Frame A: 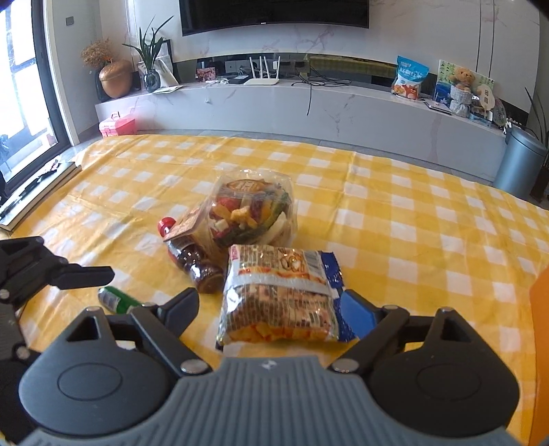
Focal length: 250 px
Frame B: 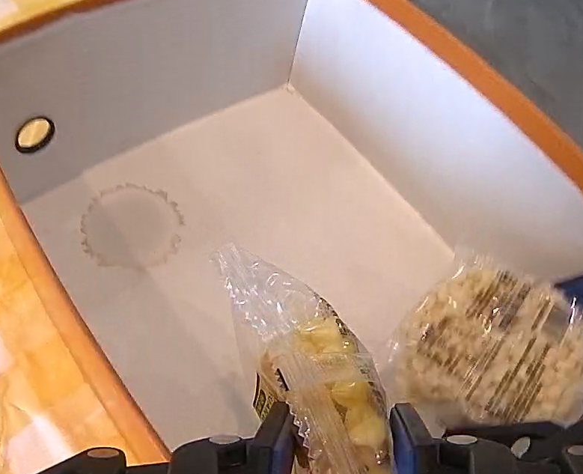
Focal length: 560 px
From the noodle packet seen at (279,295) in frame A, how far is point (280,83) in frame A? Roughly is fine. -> About 141 cm
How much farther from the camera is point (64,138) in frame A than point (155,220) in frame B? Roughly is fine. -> 149 cm
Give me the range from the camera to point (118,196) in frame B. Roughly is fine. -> About 29 cm
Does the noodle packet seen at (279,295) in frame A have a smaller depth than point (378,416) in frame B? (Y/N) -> N
